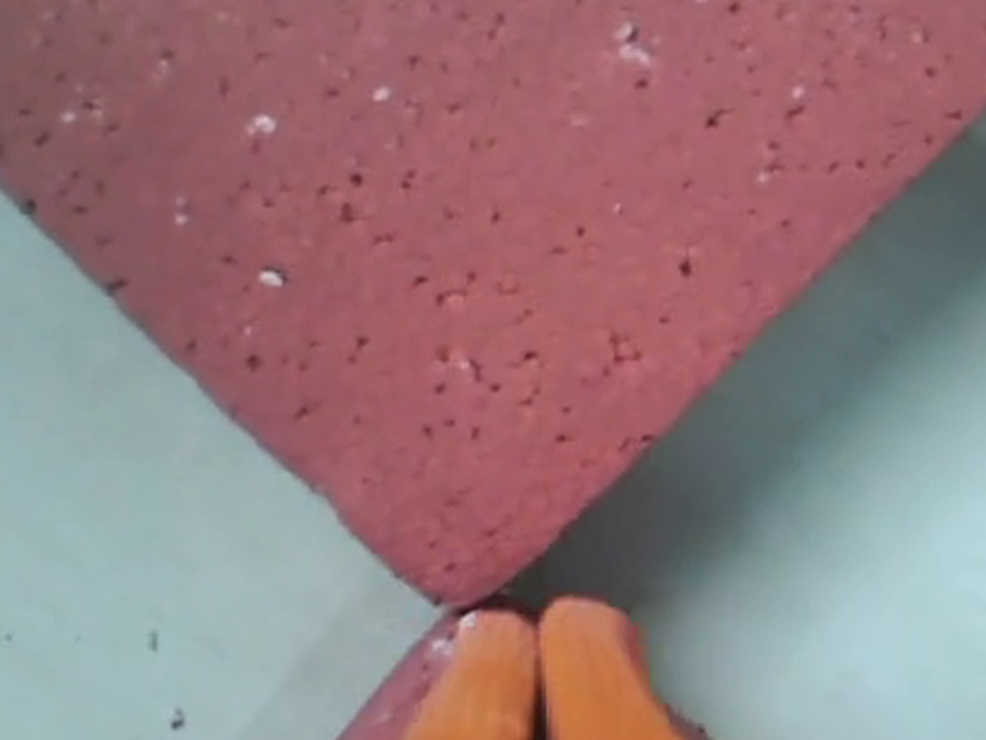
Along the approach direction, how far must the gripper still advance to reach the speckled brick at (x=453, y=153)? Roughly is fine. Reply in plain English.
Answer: Roughly 0.06 meters ahead of the tips.
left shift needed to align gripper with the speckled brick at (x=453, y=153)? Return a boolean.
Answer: True
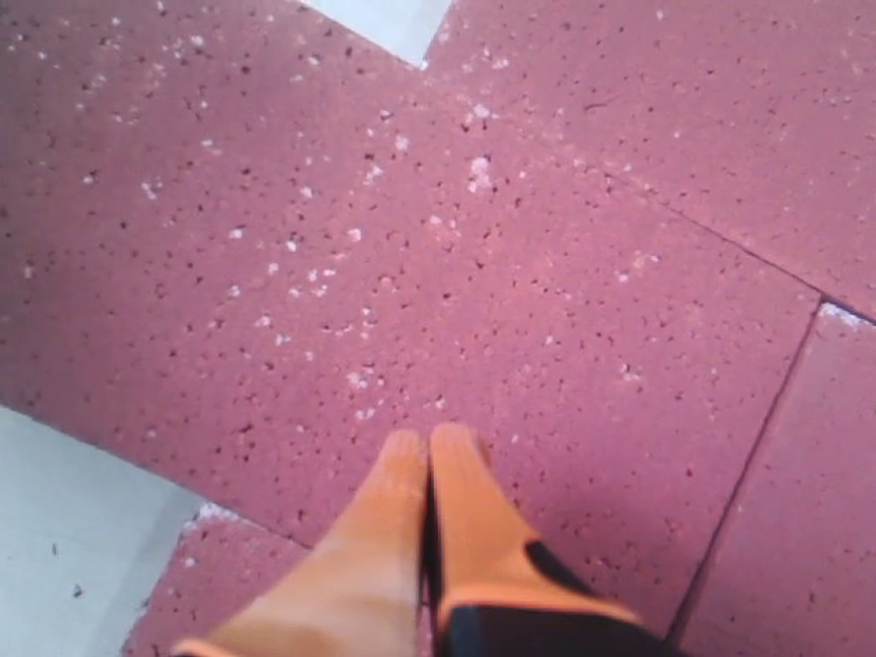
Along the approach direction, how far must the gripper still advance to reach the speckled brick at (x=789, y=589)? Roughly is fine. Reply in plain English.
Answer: Roughly 0.04 meters ahead of the tips.
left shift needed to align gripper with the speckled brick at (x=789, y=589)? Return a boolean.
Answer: False
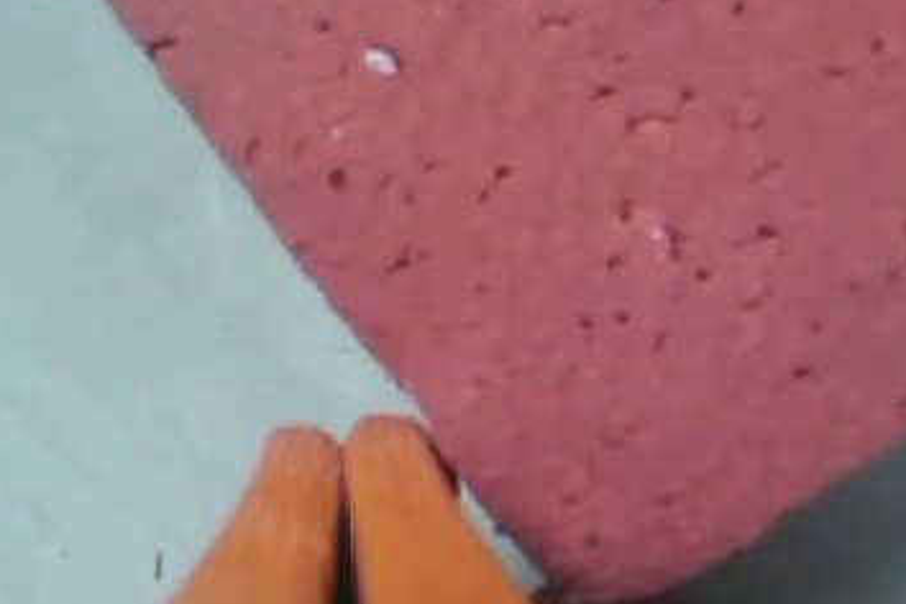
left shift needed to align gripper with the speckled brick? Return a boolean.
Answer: False
